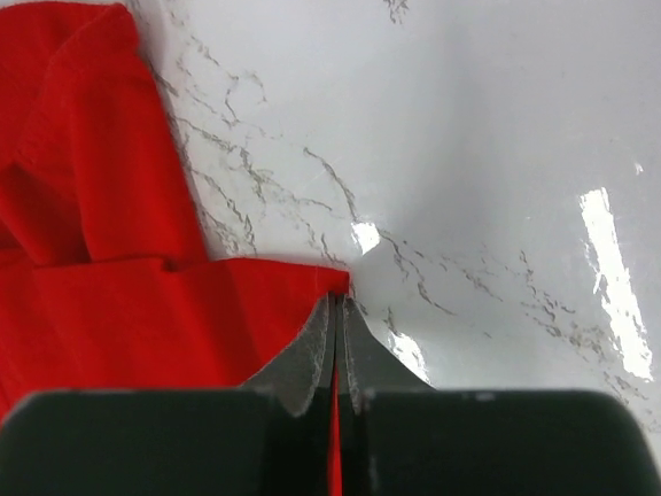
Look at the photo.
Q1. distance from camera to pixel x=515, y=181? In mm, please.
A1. 124 millimetres

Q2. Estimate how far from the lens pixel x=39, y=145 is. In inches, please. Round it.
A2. 6 inches

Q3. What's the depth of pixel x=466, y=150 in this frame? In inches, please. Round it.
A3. 5 inches

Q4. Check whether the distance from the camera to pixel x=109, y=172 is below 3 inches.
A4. no

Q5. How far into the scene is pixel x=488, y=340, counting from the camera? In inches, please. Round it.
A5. 6 inches

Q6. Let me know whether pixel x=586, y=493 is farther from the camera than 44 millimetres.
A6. no

